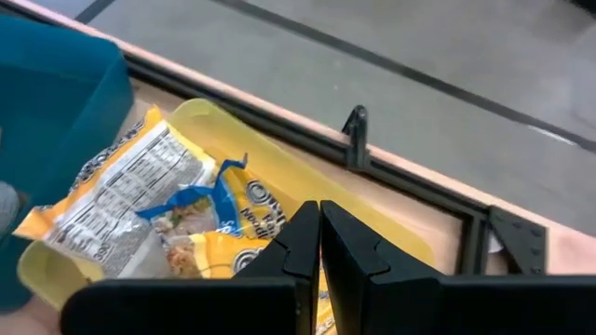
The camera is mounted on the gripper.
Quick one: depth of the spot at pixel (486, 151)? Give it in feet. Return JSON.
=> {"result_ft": 4.7}
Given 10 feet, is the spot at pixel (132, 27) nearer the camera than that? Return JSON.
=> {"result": true}
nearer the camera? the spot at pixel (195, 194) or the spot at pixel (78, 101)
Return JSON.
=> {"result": "spot at pixel (195, 194)"}
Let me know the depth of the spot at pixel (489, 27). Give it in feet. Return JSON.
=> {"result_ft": 6.1}
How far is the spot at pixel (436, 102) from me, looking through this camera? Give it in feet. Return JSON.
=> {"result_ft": 5.0}
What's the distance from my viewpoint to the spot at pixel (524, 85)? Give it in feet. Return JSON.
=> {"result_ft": 5.5}
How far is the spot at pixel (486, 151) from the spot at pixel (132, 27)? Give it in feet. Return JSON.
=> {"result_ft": 5.9}
